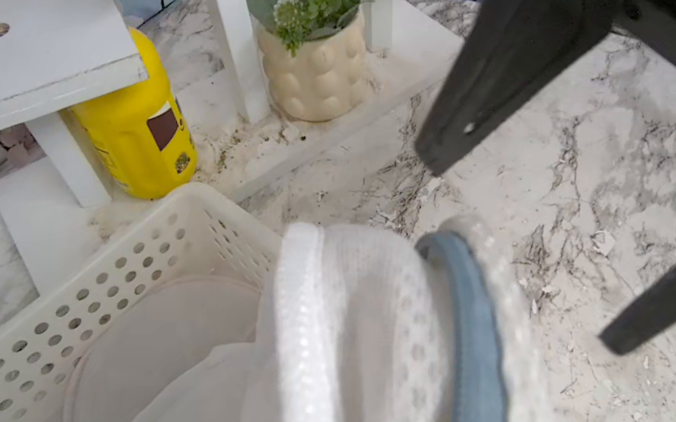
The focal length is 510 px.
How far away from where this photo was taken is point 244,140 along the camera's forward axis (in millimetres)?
500

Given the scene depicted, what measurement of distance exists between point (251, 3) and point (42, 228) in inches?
9.75

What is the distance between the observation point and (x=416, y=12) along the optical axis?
0.616 meters

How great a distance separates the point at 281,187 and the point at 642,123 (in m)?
0.364

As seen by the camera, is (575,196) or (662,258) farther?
(575,196)

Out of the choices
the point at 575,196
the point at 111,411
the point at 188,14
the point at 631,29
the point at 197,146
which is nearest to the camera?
the point at 631,29

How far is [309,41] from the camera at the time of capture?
443mm

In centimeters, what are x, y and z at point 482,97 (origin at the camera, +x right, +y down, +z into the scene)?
(3.4, -2.4, 11.8)

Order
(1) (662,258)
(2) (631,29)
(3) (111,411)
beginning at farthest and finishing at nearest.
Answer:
(1) (662,258) → (3) (111,411) → (2) (631,29)

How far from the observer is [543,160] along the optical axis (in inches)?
18.89

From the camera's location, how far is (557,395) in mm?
344

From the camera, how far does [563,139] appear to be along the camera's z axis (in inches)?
19.48

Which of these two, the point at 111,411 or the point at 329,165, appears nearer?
the point at 111,411

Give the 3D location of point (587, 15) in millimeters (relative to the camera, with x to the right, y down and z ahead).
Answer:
(65, -47, 131)

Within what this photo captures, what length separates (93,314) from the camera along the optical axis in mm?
353

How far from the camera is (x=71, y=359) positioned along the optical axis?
0.354 meters

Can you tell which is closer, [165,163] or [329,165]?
[165,163]

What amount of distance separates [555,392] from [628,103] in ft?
1.050

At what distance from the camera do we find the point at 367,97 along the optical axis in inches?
20.81

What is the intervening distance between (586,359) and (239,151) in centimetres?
34.0

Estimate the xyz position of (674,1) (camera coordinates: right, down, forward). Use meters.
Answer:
(0.084, -0.048, 0.124)

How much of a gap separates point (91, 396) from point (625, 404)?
367 mm

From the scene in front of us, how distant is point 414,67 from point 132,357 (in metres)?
0.382
